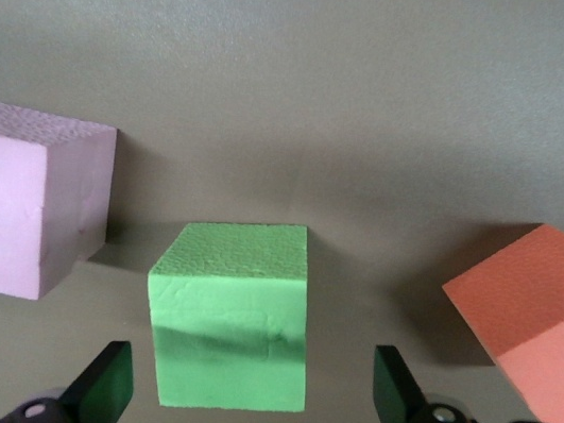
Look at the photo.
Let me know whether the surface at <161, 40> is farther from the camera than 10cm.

yes

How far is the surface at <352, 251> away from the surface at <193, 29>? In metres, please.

0.13m

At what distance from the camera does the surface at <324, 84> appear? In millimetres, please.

188mm

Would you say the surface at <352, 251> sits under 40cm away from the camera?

yes

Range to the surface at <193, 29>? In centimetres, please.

18cm

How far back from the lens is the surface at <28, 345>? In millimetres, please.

233mm

